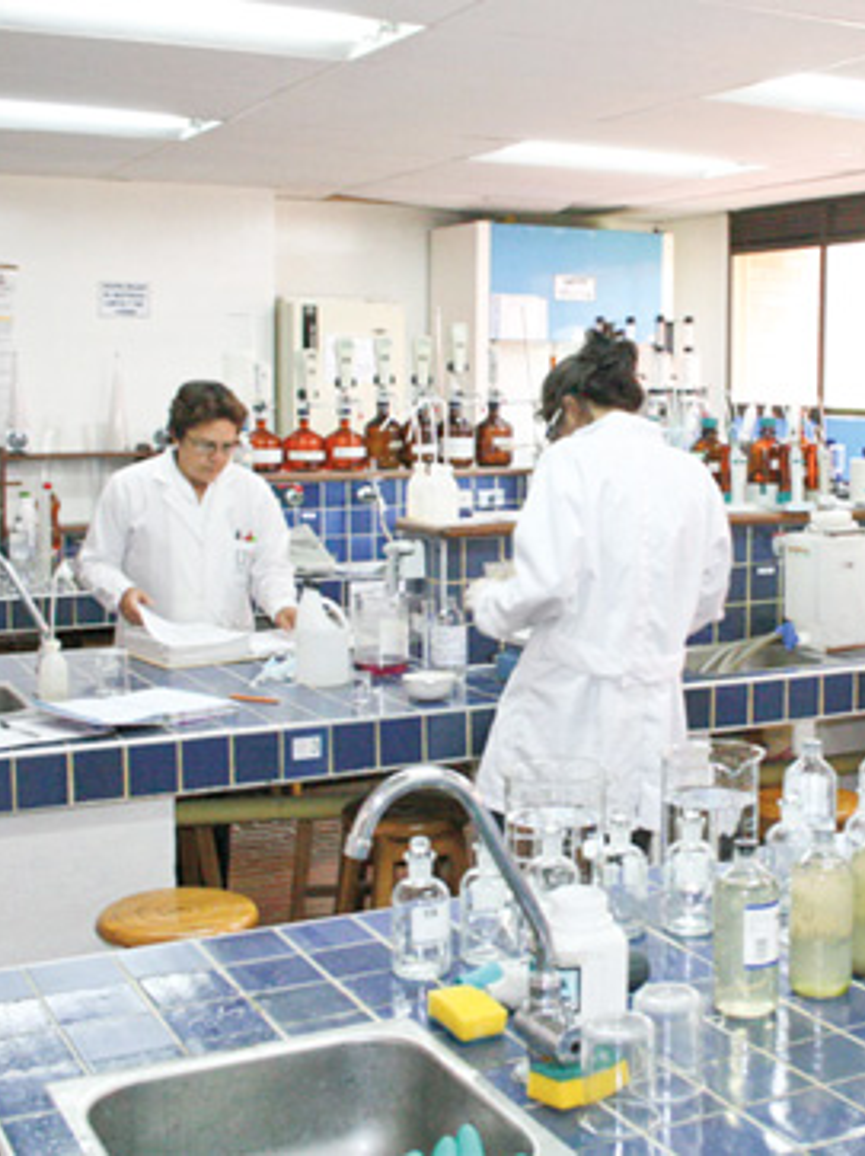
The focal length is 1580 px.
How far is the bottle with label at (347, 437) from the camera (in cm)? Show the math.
Opposite edges: (346, 401), (352, 470)
Actual span ≈ 31.6 cm
Span in the image = sqrt((352 - 346)^2 + (470 - 401)^2) = 69 px
Distance = focal length * actual span / span in the image = 1580 * 31.6 / 69 = 723.6 cm
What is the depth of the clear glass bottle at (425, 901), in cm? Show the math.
Opposite edges: (422, 836), (422, 984)
Actual span ≈ 20.1 cm
Span in the image = 984 - 836 = 148 px
Distance = focal length * actual span / span in the image = 1580 * 20.1 / 148 = 214.6 cm
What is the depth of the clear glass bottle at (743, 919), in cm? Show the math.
Opposite edges: (747, 840), (747, 1019)
Actual span ≈ 22.5 cm
Span in the image = 1019 - 840 = 179 px
Distance = focal length * actual span / span in the image = 1580 * 22.5 / 179 = 198.6 cm
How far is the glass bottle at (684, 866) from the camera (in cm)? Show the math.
Opposite edges: (692, 809), (684, 939)
Actual span ≈ 19.4 cm
Span in the image = sqrt((692 - 684)^2 + (939 - 809)^2) = 130 px
Distance = focal length * actual span / span in the image = 1580 * 19.4 / 130 = 235.8 cm
